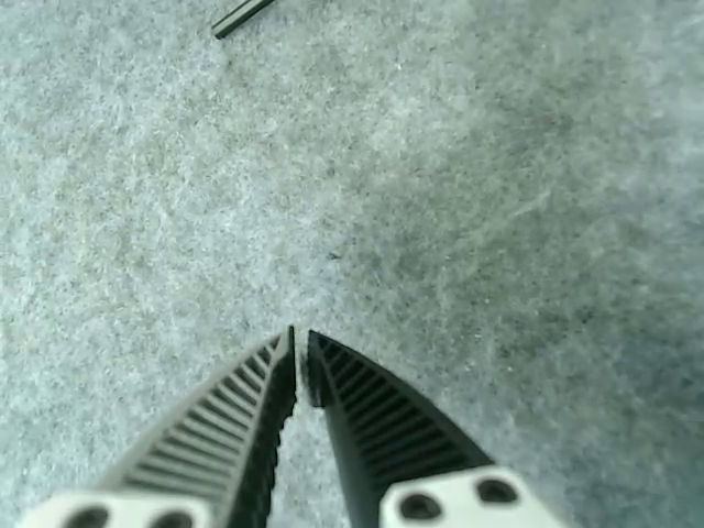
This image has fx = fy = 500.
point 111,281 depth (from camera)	201 mm
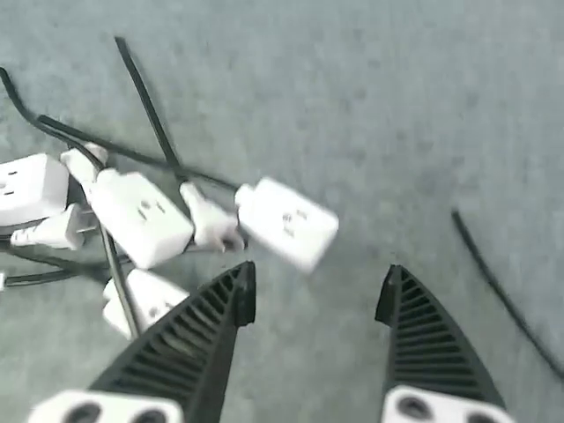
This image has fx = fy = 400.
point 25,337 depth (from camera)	207 mm
